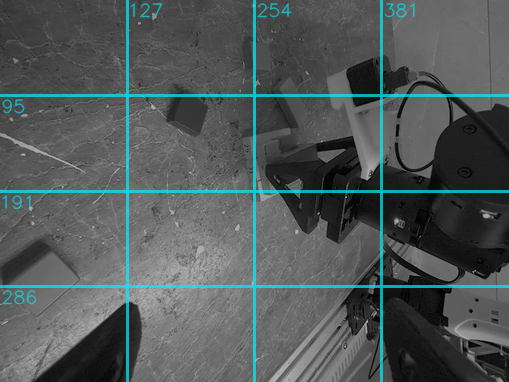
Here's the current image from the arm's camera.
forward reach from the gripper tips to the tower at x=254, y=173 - 21.5 centimeters
